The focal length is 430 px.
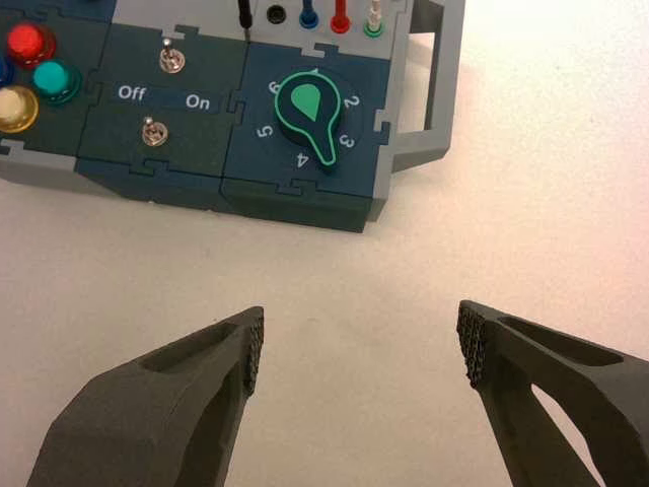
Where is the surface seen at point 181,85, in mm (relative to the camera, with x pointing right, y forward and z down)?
(-97, 293, -107)

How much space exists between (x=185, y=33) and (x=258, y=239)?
15.8cm

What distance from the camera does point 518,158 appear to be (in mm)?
358

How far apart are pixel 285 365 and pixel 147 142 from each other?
192 millimetres

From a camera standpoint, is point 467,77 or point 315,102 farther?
point 467,77

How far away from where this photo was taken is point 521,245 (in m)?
0.348

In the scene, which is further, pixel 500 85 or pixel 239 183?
pixel 500 85

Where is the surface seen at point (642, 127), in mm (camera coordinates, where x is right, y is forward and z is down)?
(272, 359, -100)

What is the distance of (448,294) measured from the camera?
34.4cm

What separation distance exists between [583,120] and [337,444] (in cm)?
33.8

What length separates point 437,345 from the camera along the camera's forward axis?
33.9 cm

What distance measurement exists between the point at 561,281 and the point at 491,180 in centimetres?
10.0

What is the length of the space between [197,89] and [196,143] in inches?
1.51

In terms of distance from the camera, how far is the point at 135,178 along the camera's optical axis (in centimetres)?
28.5

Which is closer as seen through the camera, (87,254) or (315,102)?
(315,102)

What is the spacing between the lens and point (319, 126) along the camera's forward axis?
0.871 ft

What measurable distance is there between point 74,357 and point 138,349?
0.050m

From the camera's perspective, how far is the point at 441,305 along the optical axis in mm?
343

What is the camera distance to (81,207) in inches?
14.25

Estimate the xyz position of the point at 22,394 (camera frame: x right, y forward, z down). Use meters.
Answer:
(-0.237, 0.342, 0.119)

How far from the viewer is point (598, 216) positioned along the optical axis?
13.73 inches
